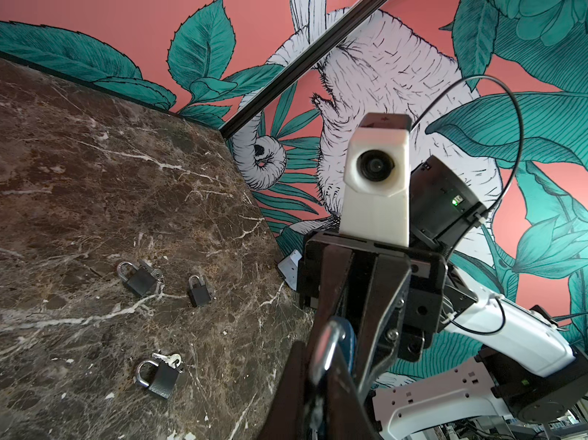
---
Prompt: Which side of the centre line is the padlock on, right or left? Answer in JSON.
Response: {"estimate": "left"}

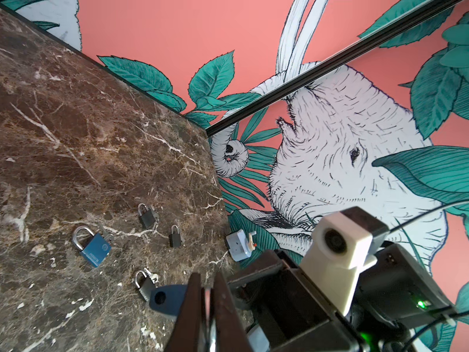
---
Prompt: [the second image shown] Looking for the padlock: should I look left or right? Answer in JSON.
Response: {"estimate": "left"}

